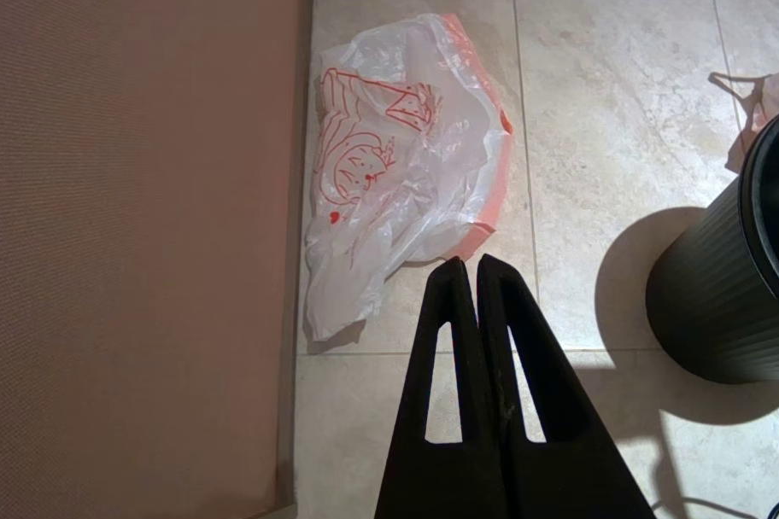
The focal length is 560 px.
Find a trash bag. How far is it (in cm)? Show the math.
Position in the image: (416, 131)
Opposite edges: (311, 172), (505, 186)
Apparent size = sqrt((505 - 311)^2 + (186 - 172)^2) = 195 px
True size ≈ 24.3 cm
Depth = focal length * true size / apparent size = 560 * 24.3 / 195 = 69.8 cm
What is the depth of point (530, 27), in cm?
82.5
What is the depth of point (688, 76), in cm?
80.7
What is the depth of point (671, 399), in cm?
67.2
